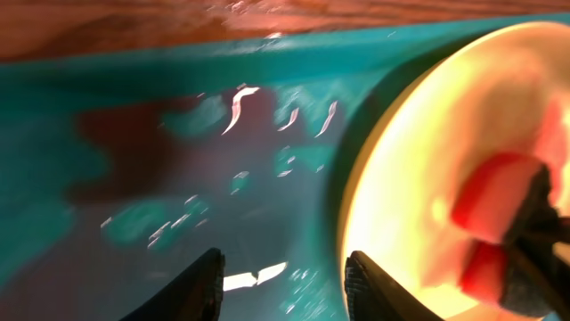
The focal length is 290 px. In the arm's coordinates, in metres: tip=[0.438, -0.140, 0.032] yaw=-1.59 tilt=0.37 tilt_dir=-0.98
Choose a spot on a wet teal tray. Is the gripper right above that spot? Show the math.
Wet teal tray: at (179, 148)
Where the gripper would land: (258, 217)
Error right in the picture ≈ -0.031 m
Error up in the picture ≈ 0.032 m
Picture right, in the arm's axes = (cos(yaw), sin(yaw)) = (cos(-1.59), sin(-1.59)) = (-0.019, -1.000)
Picture up, in the arm's axes = (-sin(yaw), cos(yaw)) = (1.000, -0.019)
Move = error right × picture right + error up × picture up = -0.031 × (-0.019, -1.000) + 0.032 × (1.000, -0.019) = (0.033, 0.030) m
Target = tip + move = (0.438, -0.140) + (0.033, 0.030) = (0.471, -0.110) m
Length of the move = √(0.033² + 0.030²) = 0.045 m
Lined up (within 0.02 m)? 0.045 ≥ 0.02, so no
